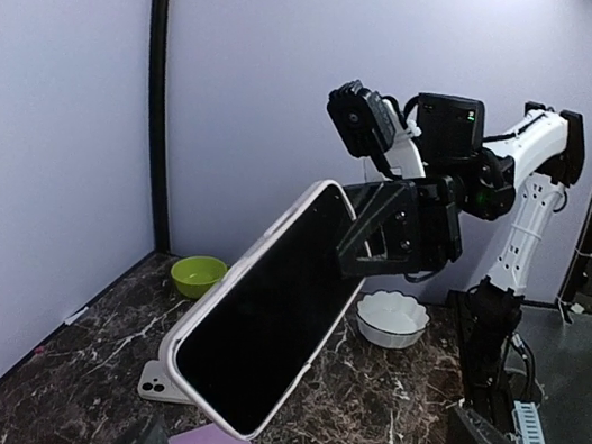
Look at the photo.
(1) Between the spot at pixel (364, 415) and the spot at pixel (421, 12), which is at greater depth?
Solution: the spot at pixel (421, 12)
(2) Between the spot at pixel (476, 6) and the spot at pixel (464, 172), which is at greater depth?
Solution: the spot at pixel (476, 6)
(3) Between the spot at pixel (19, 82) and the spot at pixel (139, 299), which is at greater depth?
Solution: the spot at pixel (139, 299)
